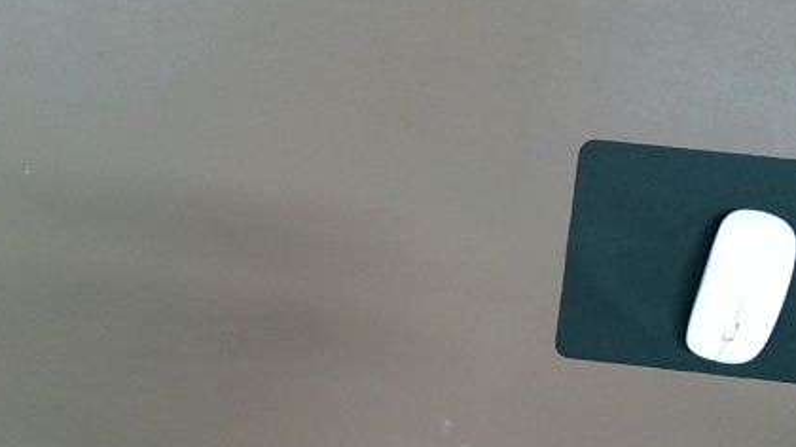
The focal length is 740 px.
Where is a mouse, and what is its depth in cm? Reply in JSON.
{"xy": [753, 258], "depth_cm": 50.6}
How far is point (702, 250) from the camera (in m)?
0.53
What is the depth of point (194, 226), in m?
0.56
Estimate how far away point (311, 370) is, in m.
0.57
